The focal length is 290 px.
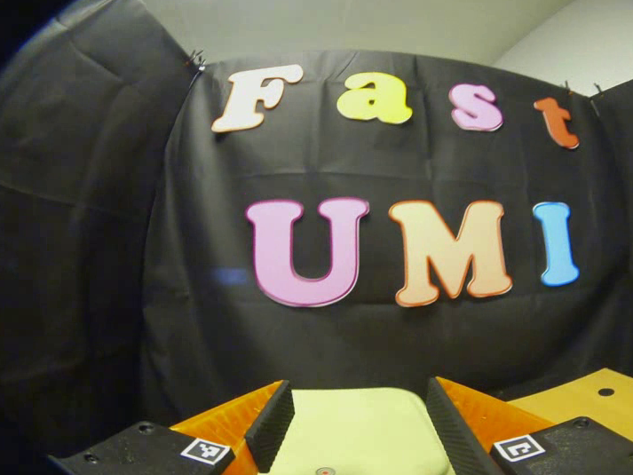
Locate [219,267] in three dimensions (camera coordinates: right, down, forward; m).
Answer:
(-0.252, 0.085, 0.692)

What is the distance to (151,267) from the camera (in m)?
0.676

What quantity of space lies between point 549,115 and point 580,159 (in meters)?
0.212

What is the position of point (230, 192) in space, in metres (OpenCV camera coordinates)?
(-0.232, -0.136, 0.718)

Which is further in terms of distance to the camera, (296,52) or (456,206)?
(296,52)

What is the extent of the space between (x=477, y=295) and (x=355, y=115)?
655mm

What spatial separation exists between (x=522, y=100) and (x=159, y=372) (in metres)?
1.546

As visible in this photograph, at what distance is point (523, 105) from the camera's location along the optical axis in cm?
67.9

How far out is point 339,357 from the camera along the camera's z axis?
24.99 inches

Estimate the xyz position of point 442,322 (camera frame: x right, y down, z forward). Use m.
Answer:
(0.309, 0.242, 0.618)

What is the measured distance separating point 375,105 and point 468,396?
843 mm

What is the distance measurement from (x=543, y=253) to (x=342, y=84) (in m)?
0.841

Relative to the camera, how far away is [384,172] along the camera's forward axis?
69.5cm

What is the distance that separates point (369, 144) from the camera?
716 mm

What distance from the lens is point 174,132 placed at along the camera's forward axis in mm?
757

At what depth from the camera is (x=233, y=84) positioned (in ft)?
2.600

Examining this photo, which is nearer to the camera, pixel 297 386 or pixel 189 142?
pixel 297 386

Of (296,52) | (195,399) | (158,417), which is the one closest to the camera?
(158,417)

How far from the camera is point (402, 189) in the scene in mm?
684

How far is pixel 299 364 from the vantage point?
643 millimetres

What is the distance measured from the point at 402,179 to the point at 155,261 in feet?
2.331

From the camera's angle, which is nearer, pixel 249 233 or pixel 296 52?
pixel 249 233

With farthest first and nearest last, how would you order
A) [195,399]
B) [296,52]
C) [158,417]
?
[296,52], [195,399], [158,417]
